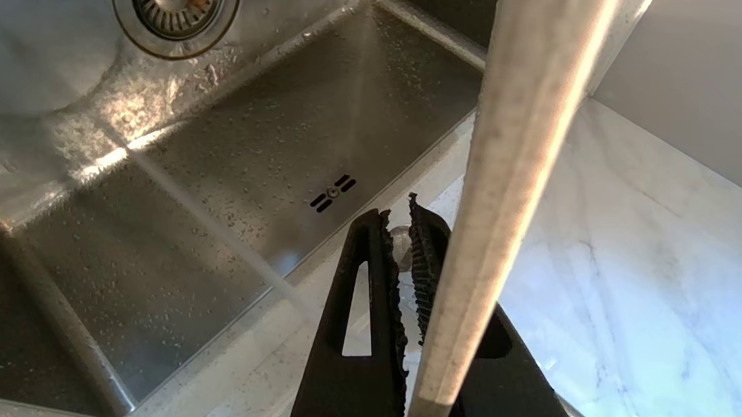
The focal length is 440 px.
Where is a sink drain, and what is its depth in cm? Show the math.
Position in the image: (175, 25)
Endpoints: (121, 26), (229, 26)
Size in the image = 229 - 121 = 108 px
Actual size ≈ 10.0 cm
Distance = focal length * actual size / size in the image = 440 * 10.0 / 108 = 40.7 cm
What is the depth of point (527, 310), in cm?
47.3
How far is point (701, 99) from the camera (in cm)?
52.8
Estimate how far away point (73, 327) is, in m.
0.34
